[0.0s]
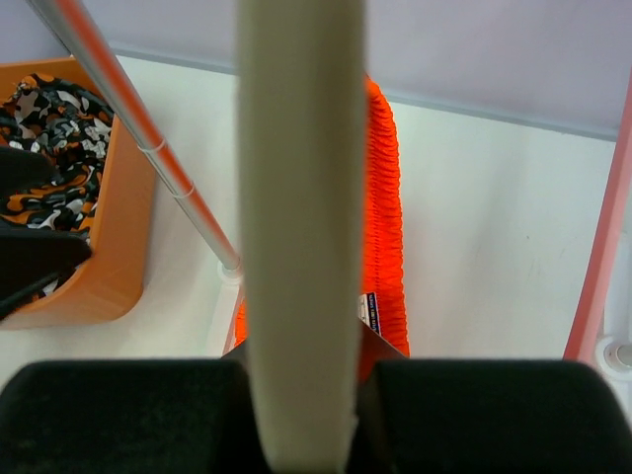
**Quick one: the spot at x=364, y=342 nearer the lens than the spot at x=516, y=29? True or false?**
True

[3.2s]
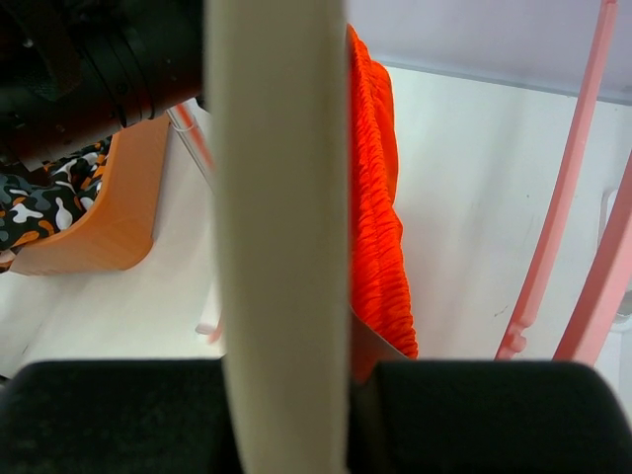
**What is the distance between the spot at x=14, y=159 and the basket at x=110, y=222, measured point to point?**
34.7 cm

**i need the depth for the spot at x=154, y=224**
63.2 cm

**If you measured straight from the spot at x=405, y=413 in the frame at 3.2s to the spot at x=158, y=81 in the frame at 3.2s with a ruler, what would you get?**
20.4 cm

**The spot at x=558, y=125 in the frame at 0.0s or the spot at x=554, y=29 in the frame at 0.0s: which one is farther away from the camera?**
The spot at x=558, y=125 in the frame at 0.0s

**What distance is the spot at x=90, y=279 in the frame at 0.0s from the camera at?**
44.4 cm

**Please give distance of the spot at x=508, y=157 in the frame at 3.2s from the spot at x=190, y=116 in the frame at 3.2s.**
49.3 cm

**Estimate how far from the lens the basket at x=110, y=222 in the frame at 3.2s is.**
49.3 cm

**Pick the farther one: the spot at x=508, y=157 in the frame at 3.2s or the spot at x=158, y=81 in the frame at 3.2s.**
The spot at x=508, y=157 in the frame at 3.2s

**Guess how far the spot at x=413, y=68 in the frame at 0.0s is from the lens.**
64.9 cm

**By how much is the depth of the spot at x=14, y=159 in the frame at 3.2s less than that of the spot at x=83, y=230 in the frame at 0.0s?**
31.5 cm

